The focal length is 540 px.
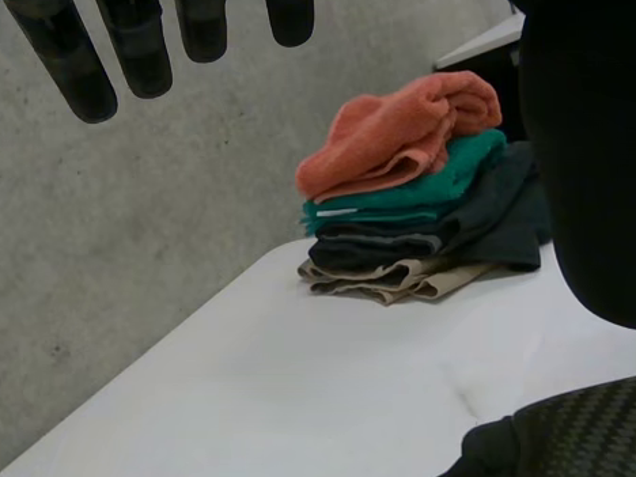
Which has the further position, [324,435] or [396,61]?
[396,61]

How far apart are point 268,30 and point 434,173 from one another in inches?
26.79

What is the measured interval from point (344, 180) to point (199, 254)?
0.36 meters

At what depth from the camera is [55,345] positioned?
25.75 inches

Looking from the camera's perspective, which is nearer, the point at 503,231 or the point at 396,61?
the point at 503,231

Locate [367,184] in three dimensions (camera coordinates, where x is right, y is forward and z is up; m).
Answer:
(0.053, 0.573, 0.058)

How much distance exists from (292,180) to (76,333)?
530 mm

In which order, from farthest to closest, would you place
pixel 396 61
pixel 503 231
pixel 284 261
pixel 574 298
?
pixel 396 61
pixel 284 261
pixel 503 231
pixel 574 298

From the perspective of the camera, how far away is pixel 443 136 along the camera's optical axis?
552mm

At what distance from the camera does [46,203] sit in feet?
2.20

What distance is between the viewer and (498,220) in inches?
21.44

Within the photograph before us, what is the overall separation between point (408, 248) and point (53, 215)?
452 mm

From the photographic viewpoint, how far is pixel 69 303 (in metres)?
0.68

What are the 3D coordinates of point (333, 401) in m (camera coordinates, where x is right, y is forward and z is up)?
(0.013, 0.449, -0.138)

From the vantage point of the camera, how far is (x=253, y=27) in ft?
3.41

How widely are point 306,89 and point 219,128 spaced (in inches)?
11.56

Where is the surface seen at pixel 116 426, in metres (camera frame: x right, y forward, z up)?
(-0.219, 0.568, -0.204)

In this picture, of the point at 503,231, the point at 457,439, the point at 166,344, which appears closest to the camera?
the point at 457,439

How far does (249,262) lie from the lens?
3.097 ft

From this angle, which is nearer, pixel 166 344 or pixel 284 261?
pixel 166 344

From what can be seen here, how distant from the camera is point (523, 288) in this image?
1.628 ft

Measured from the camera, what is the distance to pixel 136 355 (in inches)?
29.18

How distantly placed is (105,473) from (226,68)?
71.3cm
